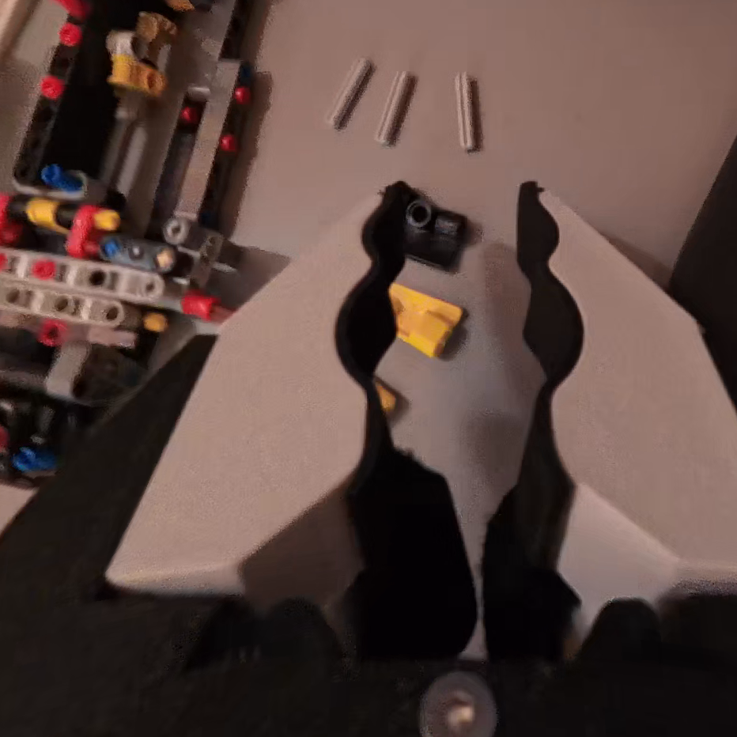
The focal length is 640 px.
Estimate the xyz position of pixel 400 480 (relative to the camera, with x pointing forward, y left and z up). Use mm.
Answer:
(171, -11, -27)

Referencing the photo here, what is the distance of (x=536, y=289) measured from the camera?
0.108 m

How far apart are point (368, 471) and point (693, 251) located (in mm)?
109

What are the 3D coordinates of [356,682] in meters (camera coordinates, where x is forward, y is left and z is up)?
(0.057, 0.000, -0.025)

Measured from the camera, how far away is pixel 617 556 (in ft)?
0.221

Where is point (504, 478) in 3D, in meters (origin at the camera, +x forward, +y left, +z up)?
(0.164, -0.037, -0.027)

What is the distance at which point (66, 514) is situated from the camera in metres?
0.079

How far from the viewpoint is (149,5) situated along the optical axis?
0.197 metres

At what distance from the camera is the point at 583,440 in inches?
3.02

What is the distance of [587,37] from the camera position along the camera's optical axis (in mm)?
163

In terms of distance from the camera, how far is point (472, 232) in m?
0.171

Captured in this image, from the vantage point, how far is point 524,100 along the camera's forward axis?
0.169 m

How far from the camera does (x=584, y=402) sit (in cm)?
8.2

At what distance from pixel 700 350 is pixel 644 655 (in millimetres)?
46
